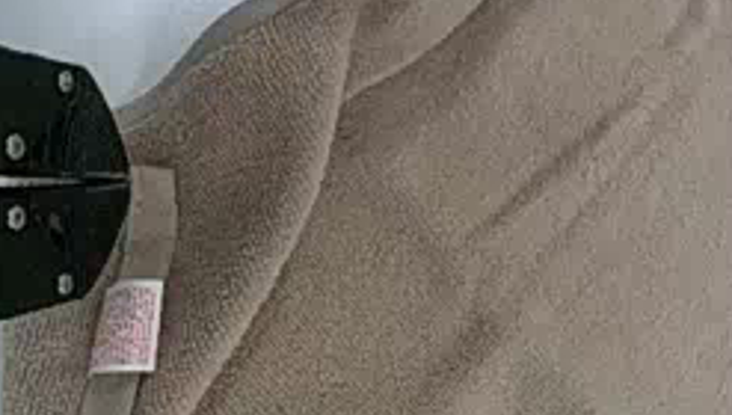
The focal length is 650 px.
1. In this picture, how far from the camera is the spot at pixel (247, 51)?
About 20.4 centimetres
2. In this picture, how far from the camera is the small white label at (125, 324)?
About 19.2 centimetres
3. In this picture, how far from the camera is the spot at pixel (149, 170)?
About 21.3 centimetres
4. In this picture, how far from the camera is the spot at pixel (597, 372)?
About 25.6 centimetres
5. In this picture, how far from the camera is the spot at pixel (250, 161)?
About 21.1 centimetres
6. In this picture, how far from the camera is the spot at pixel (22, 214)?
About 14.8 centimetres
